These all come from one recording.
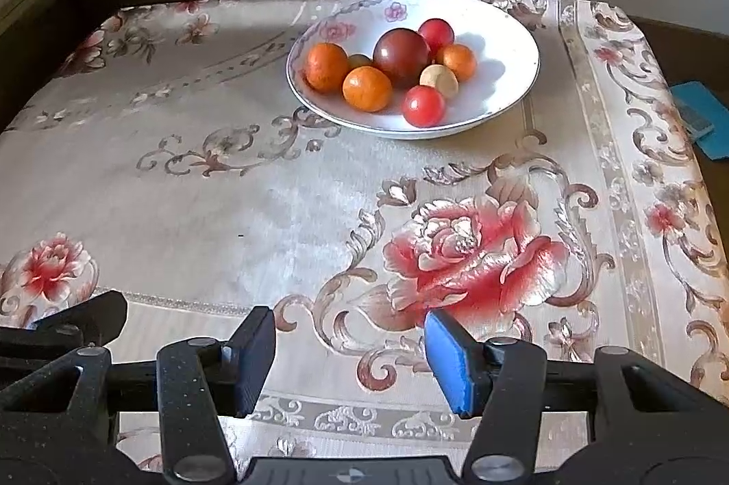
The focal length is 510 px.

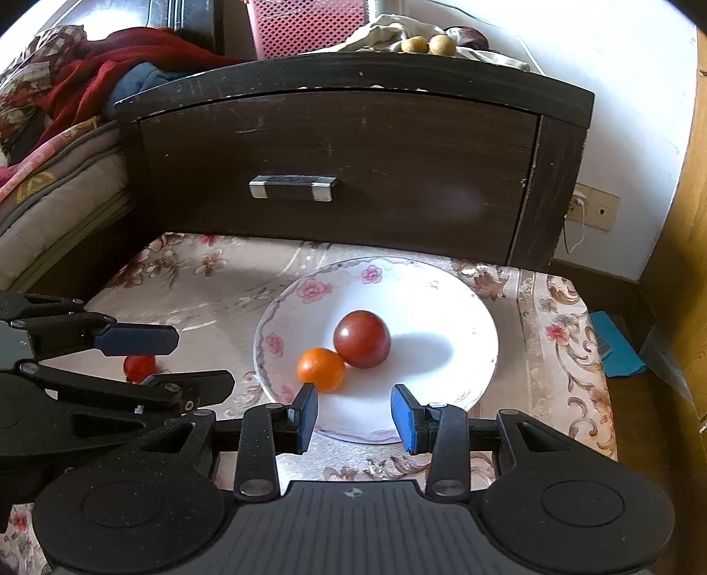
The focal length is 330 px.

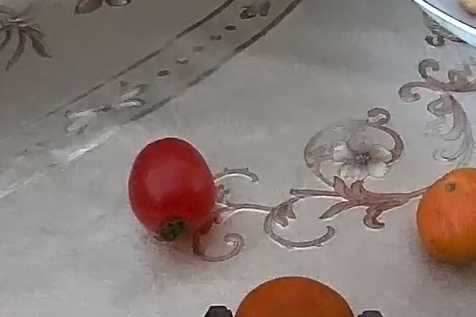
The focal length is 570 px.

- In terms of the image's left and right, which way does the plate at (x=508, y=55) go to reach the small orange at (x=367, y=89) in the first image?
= left
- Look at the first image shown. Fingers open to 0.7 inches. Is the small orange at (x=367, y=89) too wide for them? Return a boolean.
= true
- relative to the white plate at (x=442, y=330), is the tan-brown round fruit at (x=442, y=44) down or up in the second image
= up
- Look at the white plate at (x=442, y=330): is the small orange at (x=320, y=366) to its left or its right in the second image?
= left
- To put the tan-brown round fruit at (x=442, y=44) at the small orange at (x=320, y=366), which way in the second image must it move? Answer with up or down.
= down
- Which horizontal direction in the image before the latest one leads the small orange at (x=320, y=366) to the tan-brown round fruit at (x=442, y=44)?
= right
